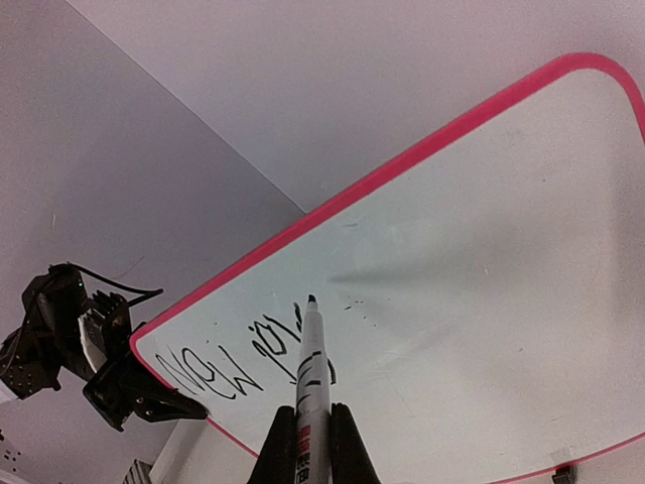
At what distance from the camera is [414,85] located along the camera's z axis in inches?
16.09

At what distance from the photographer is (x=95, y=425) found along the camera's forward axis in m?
0.591

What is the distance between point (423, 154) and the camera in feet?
0.387

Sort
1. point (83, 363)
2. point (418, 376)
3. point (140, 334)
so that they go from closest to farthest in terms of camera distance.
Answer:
point (418, 376), point (140, 334), point (83, 363)

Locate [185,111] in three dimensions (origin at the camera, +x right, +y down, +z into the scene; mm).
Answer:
(-298, -307, 730)

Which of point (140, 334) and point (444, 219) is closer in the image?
point (444, 219)

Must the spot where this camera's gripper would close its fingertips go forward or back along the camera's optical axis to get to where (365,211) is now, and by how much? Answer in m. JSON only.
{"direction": "forward", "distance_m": 0.042}

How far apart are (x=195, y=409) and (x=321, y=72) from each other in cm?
46.2

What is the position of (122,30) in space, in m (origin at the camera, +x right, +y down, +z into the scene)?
(-0.413, -0.458, 0.573)

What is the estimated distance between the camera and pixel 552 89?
9.1 cm

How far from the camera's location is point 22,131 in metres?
0.508

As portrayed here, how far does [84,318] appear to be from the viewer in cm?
22.9

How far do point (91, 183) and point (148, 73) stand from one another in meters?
0.284

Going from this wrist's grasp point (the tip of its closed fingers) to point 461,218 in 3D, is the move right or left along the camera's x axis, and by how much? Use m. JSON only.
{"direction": "right", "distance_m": 0.055}

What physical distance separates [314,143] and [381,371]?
52.2cm

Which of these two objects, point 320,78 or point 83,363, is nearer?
point 83,363

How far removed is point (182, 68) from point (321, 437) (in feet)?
2.358

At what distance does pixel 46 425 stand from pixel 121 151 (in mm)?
621

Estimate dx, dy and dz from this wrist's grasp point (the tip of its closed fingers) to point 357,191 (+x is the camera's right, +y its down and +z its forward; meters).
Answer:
(0.014, -0.071, 0.038)

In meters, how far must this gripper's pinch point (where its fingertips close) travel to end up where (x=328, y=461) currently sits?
0.020

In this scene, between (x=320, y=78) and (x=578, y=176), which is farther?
(x=320, y=78)

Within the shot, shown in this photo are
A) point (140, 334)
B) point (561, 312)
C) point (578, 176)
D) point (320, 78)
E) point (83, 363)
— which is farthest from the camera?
point (320, 78)

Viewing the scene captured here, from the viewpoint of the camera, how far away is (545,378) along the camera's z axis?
6.25 inches

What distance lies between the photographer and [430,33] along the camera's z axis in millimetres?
330

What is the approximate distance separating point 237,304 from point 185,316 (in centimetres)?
4.5

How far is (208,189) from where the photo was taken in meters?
0.769

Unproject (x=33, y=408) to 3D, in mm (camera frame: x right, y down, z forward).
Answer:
(-593, 349, 510)
